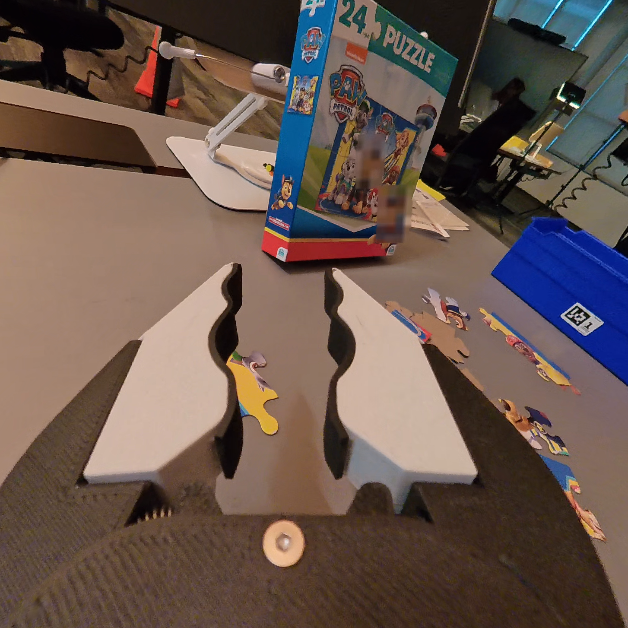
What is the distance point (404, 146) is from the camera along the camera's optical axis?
0.369m

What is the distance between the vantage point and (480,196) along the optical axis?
4.373m

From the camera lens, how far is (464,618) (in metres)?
0.046

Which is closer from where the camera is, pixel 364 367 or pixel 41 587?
pixel 41 587

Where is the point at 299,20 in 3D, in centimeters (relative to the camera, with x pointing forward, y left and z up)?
(27.0, 1.3, 23.2)

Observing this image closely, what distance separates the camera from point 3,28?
52.47 inches

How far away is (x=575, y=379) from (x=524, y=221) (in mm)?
4972

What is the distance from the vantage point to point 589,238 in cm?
65.8

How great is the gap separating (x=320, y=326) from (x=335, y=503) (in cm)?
14.3

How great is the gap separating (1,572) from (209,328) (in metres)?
0.061

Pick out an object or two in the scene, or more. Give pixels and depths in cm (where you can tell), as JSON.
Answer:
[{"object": "puzzle box", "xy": [359, 125]}, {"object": "blue bin", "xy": [610, 309], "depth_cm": 49.7}]

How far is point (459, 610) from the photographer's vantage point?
0.046 m

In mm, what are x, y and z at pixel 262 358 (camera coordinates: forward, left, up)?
(250, 39, -32)

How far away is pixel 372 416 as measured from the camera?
76mm

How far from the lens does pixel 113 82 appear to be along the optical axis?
2.299 m

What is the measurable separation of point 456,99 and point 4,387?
572 mm

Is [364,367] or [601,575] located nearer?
[601,575]
